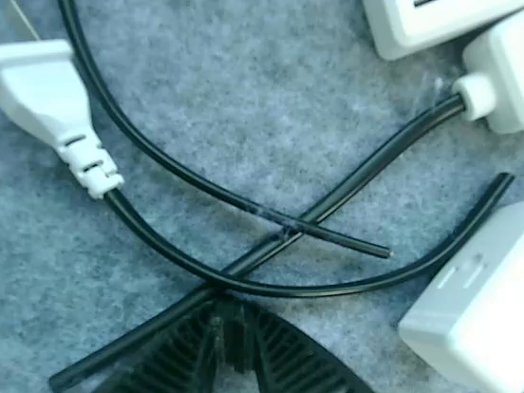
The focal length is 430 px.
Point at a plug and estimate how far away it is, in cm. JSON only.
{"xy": [30, 78], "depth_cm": 9.8}
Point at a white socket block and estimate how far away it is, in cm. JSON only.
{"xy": [486, 323], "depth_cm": 8.9}
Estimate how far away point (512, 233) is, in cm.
10.1
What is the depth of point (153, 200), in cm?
11.6
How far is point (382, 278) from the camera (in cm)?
11.6
